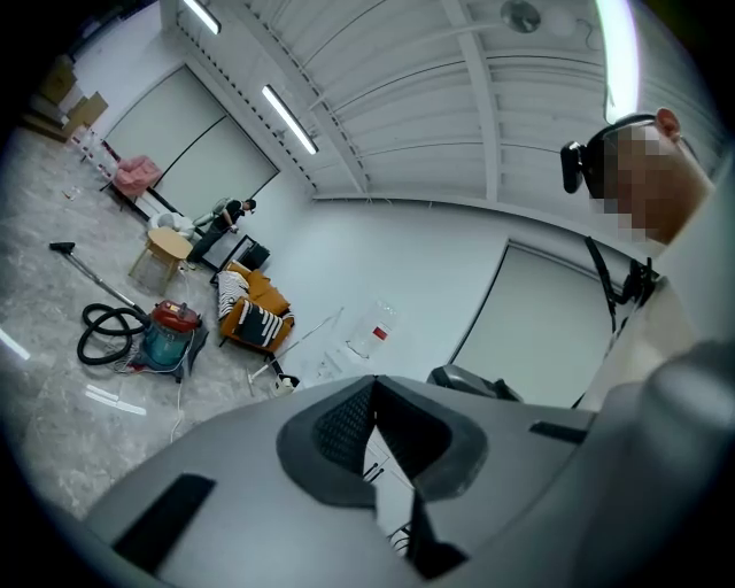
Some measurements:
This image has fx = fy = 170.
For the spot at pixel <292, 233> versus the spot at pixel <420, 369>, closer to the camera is the spot at pixel <420, 369>.
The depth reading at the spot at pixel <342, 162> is 2.2 m.
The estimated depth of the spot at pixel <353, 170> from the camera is 2.3 m.
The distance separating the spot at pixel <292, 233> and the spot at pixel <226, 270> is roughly 1.6 m.
